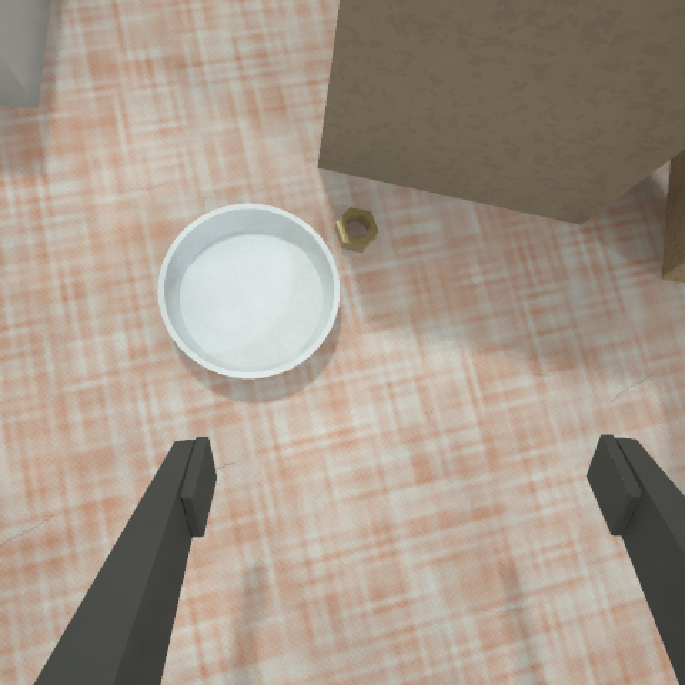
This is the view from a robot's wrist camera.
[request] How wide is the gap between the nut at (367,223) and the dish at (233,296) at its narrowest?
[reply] 9 mm
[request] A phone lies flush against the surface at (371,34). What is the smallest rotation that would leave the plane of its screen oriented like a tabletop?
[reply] 90 deg
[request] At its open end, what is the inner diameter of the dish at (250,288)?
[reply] 53 mm
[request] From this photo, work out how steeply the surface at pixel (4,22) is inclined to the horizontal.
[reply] 90 deg
